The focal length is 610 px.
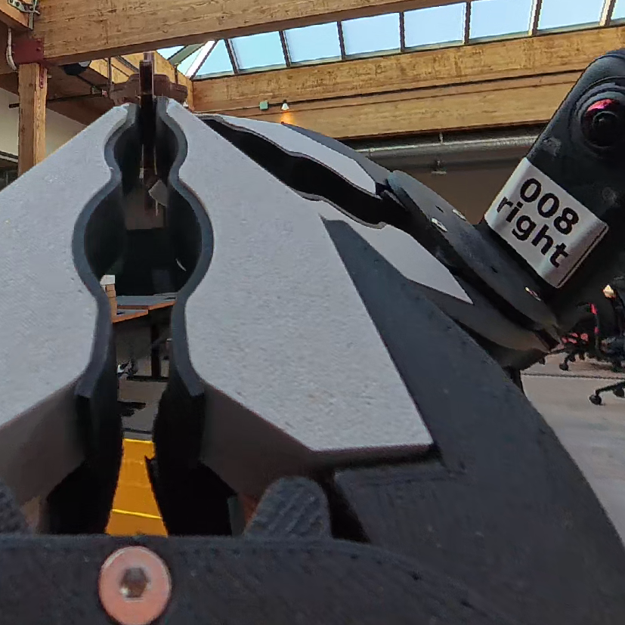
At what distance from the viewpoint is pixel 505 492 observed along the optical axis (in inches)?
2.88

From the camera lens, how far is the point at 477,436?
77mm

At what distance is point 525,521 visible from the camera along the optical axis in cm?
7.2

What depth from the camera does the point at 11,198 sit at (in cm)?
9.0

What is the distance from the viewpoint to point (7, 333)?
0.238 ft

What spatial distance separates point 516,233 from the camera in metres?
0.25

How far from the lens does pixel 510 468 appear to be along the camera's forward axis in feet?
0.25
